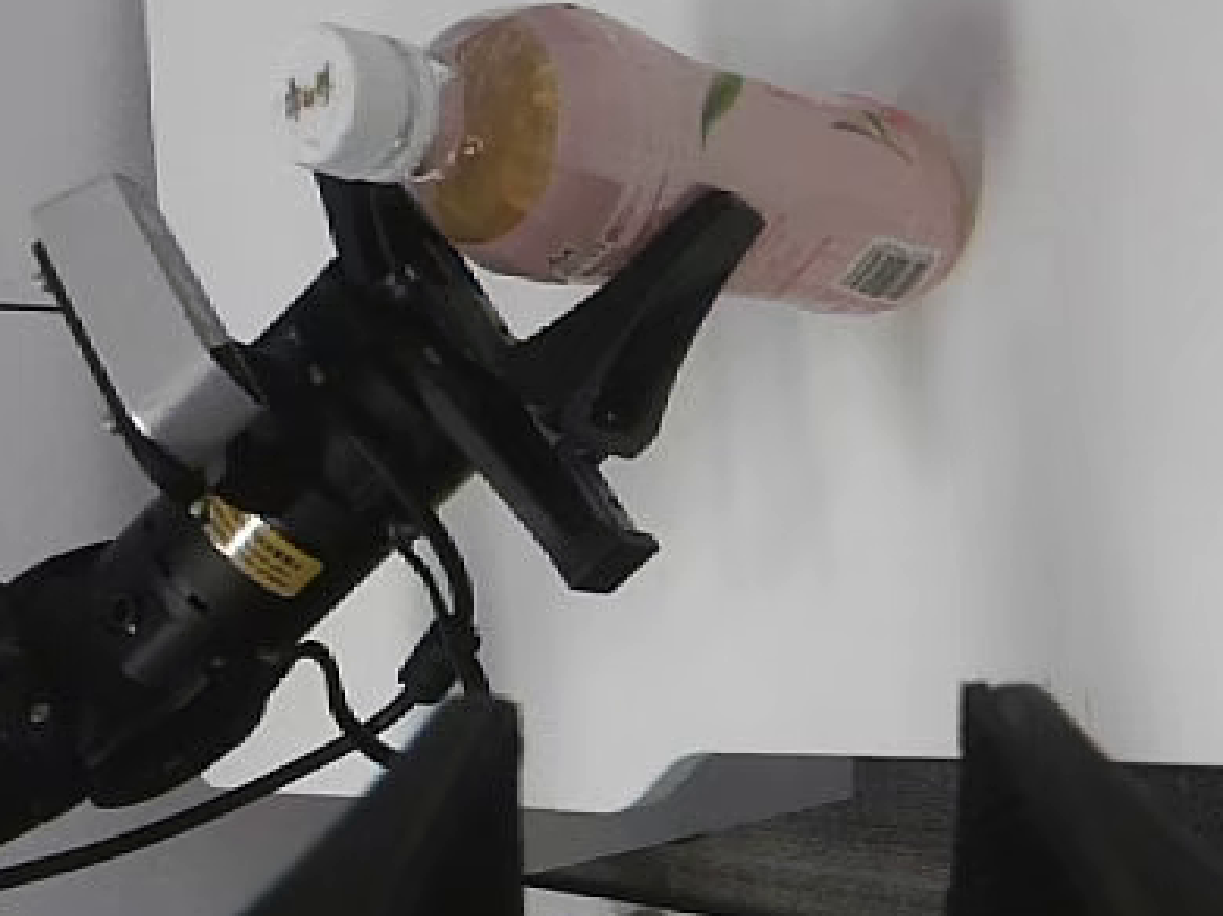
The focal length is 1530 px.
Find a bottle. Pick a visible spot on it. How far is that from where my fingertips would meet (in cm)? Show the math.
Where the fingertips would meet: pixel (739, 802), depth ≈ 12.1 cm
Bottle: pixel (685, 155), depth ≈ 37.1 cm
Ahead = object depth - fingertip depth = 37.1 - 12.1 = 25.0 cm
Right of the fingertips ≈ -1.5 cm
Down from the fingertips ≈ -10.4 cm
Straight-line distance = sqrt(ahead^2 + right^2 + down^2) = sqrt(25.0^2 + (-1.5)^2 + (-10.4)^2) = 27.1 cm
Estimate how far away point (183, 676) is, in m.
0.43
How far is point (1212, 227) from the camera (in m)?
0.41
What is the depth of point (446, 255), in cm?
40.1
